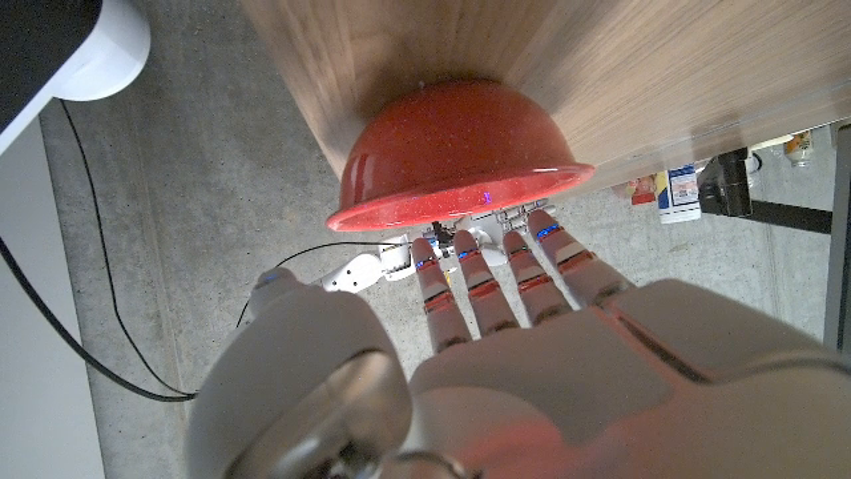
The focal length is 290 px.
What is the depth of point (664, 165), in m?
0.617
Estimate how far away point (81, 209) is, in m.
0.885
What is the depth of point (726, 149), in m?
0.538
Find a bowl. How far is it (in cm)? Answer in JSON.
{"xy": [451, 147], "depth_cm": 12.2}
